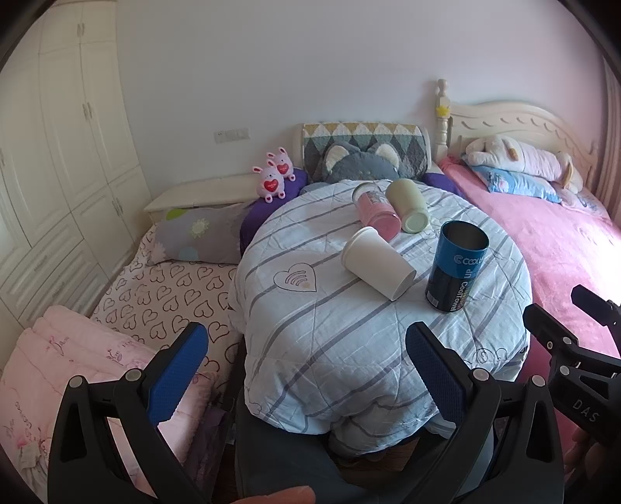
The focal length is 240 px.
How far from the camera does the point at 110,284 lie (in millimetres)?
1381

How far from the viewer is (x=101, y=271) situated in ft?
4.283

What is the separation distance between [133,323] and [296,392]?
0.951m

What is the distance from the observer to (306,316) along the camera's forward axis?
0.308 m

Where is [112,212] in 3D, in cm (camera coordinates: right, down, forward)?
(-148.5, -33.0, 138.8)

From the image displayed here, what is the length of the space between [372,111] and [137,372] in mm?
1478

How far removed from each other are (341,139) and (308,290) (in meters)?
1.047

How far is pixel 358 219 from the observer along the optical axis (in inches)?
19.08

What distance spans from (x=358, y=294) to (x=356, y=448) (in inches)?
11.62

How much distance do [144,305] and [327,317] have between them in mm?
1023

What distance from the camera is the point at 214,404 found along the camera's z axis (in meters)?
0.575

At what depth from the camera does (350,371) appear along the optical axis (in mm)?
250

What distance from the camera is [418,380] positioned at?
0.735 feet

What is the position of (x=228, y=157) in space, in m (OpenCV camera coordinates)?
(-0.534, -0.677, 1.508)

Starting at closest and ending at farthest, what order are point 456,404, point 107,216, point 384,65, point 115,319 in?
1. point 456,404
2. point 115,319
3. point 384,65
4. point 107,216

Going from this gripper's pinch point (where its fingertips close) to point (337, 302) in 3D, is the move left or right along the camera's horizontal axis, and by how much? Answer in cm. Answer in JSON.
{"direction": "right", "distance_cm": 4.5}

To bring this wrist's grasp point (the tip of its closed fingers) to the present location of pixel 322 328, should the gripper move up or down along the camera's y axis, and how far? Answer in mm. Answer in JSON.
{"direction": "down", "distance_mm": 58}

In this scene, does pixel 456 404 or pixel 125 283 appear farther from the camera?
pixel 125 283

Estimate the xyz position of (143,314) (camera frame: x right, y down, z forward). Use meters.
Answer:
(-0.735, 0.271, 0.889)

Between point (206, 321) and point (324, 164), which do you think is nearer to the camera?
point (206, 321)

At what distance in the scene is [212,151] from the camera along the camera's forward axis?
149.0 cm

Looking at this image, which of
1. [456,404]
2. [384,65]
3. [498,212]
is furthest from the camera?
[384,65]

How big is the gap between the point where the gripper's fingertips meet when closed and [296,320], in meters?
0.183

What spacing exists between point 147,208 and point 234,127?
84.1 cm

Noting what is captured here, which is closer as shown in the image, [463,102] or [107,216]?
[463,102]

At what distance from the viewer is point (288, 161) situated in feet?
3.544

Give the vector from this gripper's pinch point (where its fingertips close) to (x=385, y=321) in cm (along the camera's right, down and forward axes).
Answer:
(10.3, 5.0, 15.5)
